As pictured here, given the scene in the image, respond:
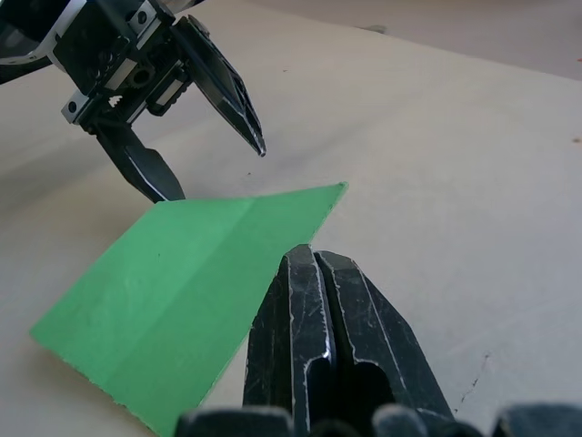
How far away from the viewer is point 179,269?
0.17 metres

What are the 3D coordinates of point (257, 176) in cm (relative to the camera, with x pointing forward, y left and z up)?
(22.2, 2.1, 2.5)

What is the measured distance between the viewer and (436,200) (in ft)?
0.60

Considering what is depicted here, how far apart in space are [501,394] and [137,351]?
14.1cm

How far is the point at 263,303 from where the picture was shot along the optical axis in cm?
7.4

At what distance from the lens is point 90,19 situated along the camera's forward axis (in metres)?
0.17

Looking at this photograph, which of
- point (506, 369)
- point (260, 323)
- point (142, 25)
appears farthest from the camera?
point (142, 25)

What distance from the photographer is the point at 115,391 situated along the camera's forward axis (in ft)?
0.47

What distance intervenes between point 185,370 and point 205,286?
0.04 m

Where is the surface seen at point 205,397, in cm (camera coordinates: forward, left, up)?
(13.5, 3.3, -6.9)

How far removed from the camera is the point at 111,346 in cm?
15.4

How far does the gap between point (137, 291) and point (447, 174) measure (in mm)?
171

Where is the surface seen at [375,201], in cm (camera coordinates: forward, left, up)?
(19.1, -4.5, 0.8)

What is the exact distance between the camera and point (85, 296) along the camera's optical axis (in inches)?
6.64

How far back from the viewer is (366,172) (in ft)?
0.68

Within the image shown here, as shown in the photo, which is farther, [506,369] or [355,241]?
[355,241]

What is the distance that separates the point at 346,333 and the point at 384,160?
16.5 cm

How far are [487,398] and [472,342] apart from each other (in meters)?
0.02

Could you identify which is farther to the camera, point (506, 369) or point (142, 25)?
point (142, 25)

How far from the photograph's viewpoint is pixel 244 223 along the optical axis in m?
0.19

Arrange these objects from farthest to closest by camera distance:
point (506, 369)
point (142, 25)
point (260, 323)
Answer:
point (142, 25)
point (506, 369)
point (260, 323)

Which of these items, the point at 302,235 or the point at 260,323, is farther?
the point at 302,235

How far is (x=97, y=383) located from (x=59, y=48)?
0.16m
